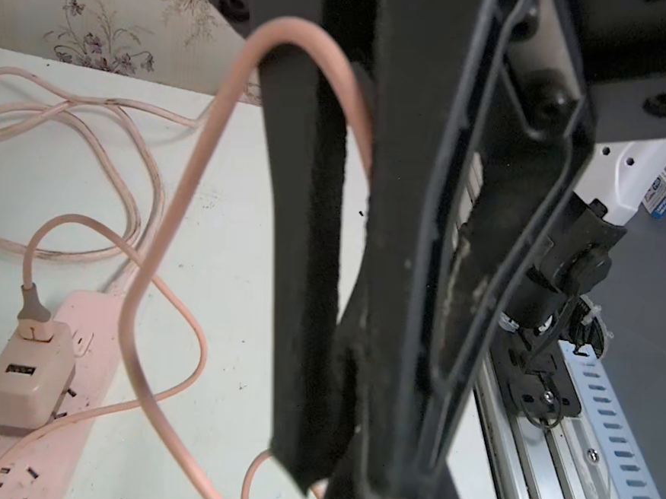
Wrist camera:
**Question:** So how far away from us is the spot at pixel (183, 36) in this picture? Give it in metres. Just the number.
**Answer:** 0.636

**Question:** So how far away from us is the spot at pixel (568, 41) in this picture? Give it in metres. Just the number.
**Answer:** 0.084

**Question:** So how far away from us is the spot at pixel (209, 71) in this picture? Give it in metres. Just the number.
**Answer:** 0.668

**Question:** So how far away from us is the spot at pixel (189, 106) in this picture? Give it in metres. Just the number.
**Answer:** 0.579

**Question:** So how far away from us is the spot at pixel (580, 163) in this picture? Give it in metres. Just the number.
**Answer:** 0.099

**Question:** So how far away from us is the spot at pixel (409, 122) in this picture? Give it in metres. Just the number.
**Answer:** 0.069

